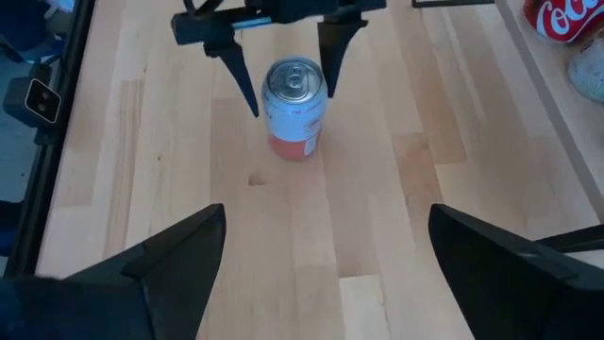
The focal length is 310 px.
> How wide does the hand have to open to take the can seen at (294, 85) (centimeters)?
6.1 centimeters.
